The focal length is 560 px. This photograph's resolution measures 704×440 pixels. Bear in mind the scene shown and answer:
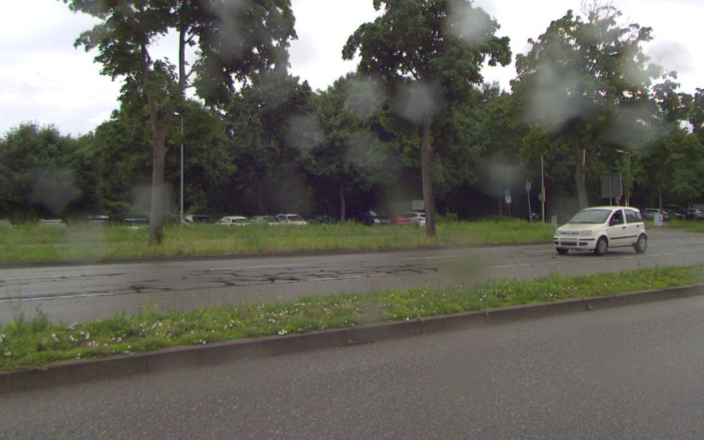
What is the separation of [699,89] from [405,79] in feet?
156

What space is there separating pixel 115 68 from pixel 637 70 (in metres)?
23.5

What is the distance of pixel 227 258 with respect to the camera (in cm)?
1585

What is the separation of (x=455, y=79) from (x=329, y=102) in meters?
37.3

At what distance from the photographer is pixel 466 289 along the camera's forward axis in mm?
7521

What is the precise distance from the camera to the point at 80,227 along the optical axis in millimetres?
22202

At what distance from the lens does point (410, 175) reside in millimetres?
54779

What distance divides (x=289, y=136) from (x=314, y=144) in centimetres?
357

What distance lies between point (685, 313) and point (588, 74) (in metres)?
22.9

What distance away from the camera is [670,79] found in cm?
2861

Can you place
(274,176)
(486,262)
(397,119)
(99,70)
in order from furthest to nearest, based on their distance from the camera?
(274,176) > (397,119) > (99,70) > (486,262)

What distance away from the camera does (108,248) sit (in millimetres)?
16025

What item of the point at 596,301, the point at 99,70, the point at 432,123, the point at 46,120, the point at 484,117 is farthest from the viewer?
the point at 484,117

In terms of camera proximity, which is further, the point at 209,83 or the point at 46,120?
the point at 46,120

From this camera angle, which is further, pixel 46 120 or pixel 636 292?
pixel 46 120

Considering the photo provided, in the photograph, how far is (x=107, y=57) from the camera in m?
17.8

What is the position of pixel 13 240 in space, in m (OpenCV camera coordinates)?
(-10.39, 0.59, 16.49)

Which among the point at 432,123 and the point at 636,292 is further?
the point at 432,123

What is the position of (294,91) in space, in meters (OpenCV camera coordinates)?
(-4.75, -10.05, 44.82)

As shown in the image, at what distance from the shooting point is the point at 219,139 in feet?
130

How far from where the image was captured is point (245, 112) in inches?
1878

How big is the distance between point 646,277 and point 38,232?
65.4ft

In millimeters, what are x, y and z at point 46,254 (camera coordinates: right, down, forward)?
(-8485, 928, 14993)
